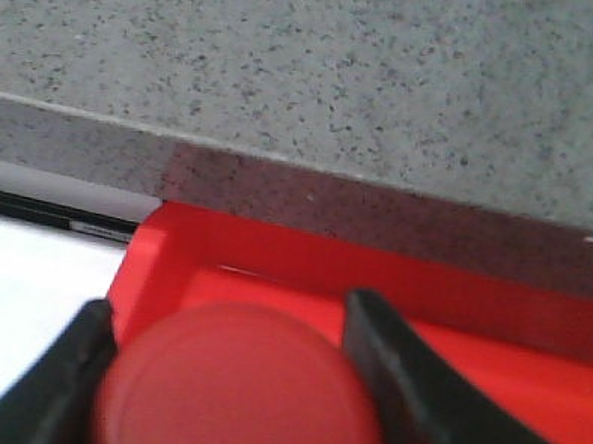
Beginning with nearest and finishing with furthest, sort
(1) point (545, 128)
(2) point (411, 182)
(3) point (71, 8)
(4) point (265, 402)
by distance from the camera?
(4) point (265, 402) < (2) point (411, 182) < (1) point (545, 128) < (3) point (71, 8)

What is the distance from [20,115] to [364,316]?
0.690ft

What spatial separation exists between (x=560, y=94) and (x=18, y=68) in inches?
8.31

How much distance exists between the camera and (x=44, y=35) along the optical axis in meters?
0.29

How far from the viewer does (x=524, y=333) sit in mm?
312

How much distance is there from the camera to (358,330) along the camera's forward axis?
104 mm

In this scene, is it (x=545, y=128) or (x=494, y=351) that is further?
(x=494, y=351)

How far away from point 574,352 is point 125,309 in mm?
178

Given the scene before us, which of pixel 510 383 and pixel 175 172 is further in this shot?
pixel 510 383

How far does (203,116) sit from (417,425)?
20.4 cm

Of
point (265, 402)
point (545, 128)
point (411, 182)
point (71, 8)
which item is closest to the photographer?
point (265, 402)

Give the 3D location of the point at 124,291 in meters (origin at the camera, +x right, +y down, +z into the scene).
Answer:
(-0.069, 0.028, 0.297)

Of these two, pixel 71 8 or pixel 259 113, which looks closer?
pixel 259 113

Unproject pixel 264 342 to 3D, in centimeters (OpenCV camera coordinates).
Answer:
(-0.4, 1.5, 9.5)

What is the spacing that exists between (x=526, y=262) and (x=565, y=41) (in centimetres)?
10.4

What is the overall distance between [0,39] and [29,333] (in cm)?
12.5

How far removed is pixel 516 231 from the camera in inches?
10.30

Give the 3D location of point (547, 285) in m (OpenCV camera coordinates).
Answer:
(0.089, 0.022, 0.281)

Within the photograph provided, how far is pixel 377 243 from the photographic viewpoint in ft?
0.93

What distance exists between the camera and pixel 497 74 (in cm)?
30.0

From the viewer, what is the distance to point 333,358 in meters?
0.10

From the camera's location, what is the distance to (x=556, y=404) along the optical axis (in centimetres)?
31.4

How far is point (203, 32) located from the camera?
30.2 cm
